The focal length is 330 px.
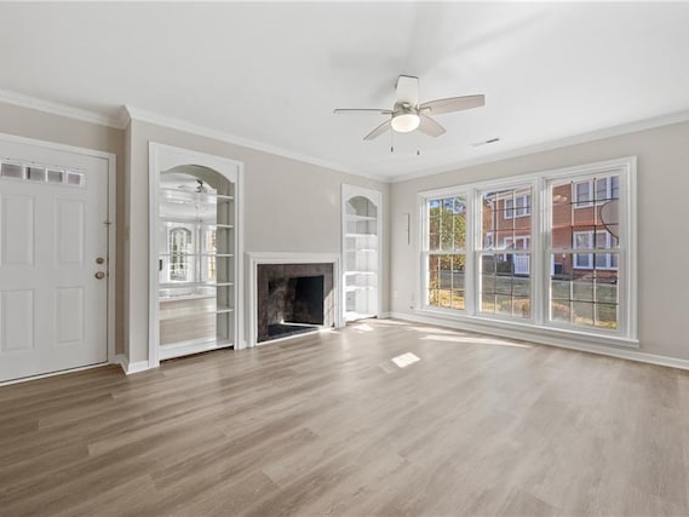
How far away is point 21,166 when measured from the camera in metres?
2.93

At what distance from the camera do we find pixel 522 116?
3.43 metres

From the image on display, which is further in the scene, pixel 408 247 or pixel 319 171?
pixel 408 247

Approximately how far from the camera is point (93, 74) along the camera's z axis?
8.52ft

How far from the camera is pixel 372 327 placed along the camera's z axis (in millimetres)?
5198

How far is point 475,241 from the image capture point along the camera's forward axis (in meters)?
5.02

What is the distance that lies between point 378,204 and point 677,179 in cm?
372

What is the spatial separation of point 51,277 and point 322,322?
320 cm

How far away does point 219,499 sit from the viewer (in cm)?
154

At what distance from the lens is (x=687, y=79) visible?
272 cm

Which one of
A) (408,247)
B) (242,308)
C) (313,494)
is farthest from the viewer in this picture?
(408,247)

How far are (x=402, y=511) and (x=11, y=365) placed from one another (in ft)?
11.5

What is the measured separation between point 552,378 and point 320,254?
3.12m

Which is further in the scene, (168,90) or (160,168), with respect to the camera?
(160,168)

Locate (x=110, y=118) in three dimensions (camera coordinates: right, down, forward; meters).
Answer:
(-2.40, -1.44, 3.37)

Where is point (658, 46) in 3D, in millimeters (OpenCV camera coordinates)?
(2130, -1442, 2289)

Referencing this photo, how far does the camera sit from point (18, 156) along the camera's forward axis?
2922mm

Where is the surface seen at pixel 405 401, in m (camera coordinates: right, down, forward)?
(0.47, 1.11, 2.59)

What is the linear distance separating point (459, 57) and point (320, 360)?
3.01 metres

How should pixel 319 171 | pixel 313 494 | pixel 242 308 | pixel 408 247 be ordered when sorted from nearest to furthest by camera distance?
pixel 313 494 < pixel 242 308 < pixel 319 171 < pixel 408 247

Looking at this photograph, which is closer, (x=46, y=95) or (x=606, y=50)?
(x=606, y=50)

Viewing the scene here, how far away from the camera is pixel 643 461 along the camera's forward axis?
6.05 feet

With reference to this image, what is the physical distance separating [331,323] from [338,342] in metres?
0.73
